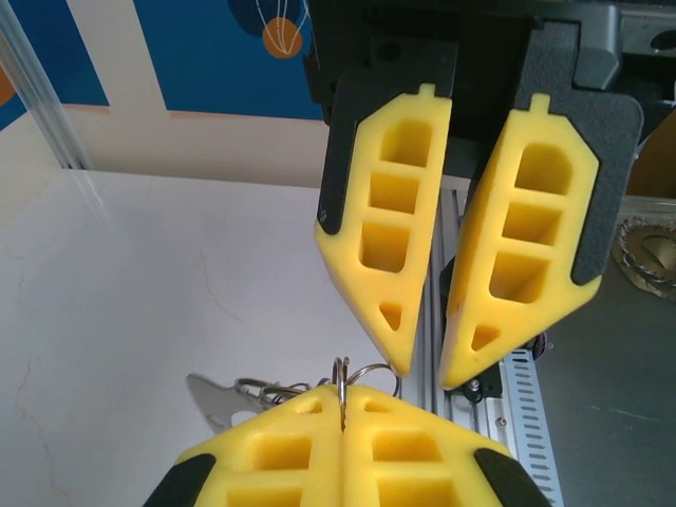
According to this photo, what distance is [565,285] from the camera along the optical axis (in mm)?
90

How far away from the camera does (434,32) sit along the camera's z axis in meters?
0.098

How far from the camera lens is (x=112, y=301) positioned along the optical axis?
2.009 ft

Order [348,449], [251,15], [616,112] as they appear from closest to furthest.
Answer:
[348,449] < [616,112] < [251,15]

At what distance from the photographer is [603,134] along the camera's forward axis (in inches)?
3.50

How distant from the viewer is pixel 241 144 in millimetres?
785

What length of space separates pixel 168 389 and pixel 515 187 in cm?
53.0

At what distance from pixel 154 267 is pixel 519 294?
2.142 feet

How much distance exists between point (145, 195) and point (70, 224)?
135 mm

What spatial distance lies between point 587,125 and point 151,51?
0.759 m

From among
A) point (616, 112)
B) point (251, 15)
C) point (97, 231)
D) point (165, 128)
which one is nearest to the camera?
point (616, 112)

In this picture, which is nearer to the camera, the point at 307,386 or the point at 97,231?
the point at 307,386

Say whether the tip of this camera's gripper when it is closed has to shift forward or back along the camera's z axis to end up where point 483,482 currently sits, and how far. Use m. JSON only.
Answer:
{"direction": "back", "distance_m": 0.036}

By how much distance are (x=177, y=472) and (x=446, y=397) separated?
0.503 metres

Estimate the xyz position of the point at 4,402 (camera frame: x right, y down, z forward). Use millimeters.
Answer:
(-410, 184, 505)

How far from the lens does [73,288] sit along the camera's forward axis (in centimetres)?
62.9

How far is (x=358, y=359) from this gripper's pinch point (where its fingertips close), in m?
0.467

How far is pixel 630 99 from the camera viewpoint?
0.291 feet

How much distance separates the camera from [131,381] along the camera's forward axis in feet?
1.723

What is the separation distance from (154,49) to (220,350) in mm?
503

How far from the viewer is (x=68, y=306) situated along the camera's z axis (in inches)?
23.85

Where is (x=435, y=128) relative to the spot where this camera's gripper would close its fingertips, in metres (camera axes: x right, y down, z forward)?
(0.021, -0.063, 0.001)

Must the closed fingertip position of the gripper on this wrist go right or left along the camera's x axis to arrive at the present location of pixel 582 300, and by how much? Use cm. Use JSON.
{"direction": "right", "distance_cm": 5.2}

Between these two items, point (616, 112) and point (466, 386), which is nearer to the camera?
point (616, 112)

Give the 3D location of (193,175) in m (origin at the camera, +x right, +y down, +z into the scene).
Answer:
(-0.299, -0.159, 0.855)

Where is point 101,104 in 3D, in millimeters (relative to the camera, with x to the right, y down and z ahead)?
(-440, -277, 764)

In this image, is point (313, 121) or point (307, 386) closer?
point (307, 386)
